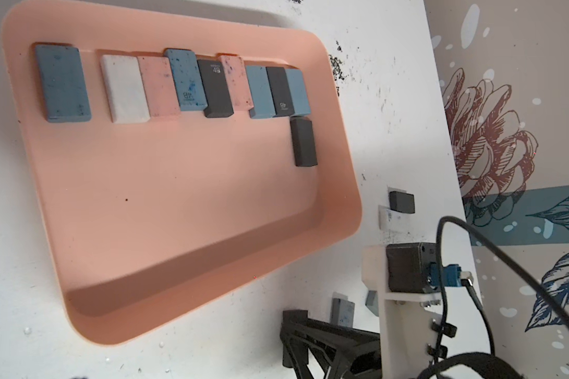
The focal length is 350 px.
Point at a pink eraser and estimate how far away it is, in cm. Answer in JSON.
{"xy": [154, 65], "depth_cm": 26.3}
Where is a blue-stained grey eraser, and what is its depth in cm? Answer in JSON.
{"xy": [60, 65], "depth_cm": 22.2}
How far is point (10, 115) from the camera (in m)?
0.212
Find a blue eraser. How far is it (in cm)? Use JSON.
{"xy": [192, 100], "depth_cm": 27.6}
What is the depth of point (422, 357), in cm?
24.1
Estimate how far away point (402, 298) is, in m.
0.230
